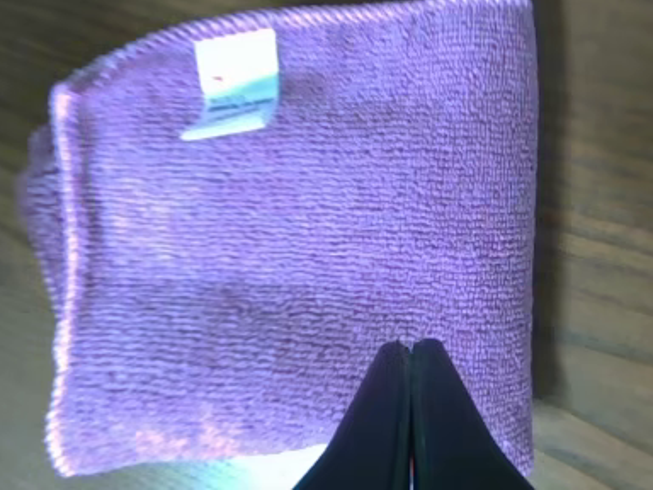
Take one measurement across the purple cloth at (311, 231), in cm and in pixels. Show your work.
Physical span ≈ 15.1 cm
Edge pixels: (31, 233), (533, 231)
Span in pixels = √((533 − 31)² + (233 − 231)²) = 502 px
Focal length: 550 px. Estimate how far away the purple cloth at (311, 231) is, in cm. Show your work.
Distance = focal length × physical span / span in pixels = 550 × 15.1 / 502 = 16.5 cm
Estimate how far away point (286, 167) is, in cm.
15.2
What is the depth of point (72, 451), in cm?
15.5
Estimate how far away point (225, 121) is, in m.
0.154
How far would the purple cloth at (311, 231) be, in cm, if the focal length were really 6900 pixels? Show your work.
Distance = focal length × physical span / span in pixels = 6900 × 15.1 / 502 = 207.5 cm
